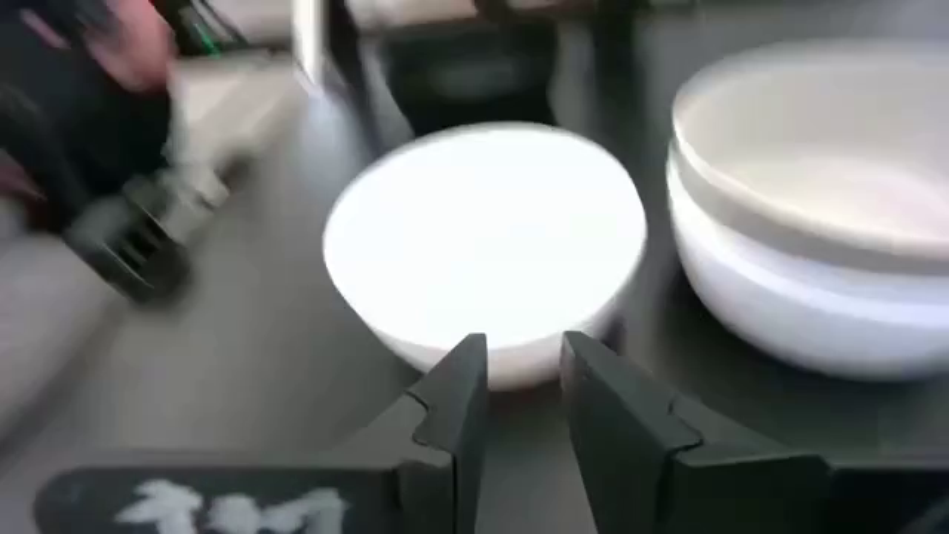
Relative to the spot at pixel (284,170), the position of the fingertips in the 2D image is lower.
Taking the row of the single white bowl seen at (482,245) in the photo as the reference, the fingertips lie below it.
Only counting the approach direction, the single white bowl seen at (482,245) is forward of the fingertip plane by 8in.
